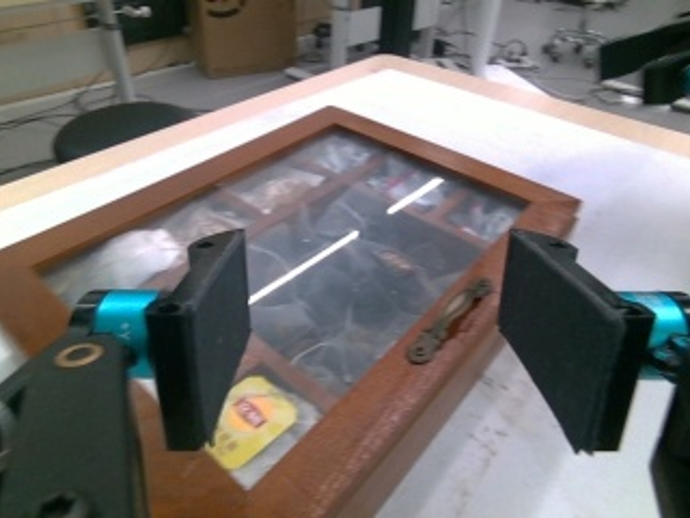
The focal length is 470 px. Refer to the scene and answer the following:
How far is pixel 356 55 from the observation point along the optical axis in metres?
2.239

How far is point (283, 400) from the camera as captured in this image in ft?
0.567

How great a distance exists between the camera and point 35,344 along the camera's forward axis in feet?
0.594

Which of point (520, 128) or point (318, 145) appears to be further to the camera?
point (520, 128)

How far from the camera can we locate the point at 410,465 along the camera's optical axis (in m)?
0.202

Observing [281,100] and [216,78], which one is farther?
[216,78]

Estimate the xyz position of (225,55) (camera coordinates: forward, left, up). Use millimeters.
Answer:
(2435, 629, 1070)

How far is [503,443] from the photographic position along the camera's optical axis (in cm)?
21.9

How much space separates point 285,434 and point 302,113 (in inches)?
16.14

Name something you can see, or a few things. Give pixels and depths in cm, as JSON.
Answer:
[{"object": "brass latch", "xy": [449, 322], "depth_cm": 19.5}]

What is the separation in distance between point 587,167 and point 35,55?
1720 mm

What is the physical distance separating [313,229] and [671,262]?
0.260 metres

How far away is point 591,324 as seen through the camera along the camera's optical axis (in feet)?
0.251

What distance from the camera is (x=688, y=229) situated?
1.200 ft

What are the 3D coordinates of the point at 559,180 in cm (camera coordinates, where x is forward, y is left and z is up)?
(41.8, -19.0, 7.0)

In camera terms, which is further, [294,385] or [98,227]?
[98,227]

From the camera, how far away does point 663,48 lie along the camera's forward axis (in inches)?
11.63

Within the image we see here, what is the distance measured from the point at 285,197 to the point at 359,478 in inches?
6.84
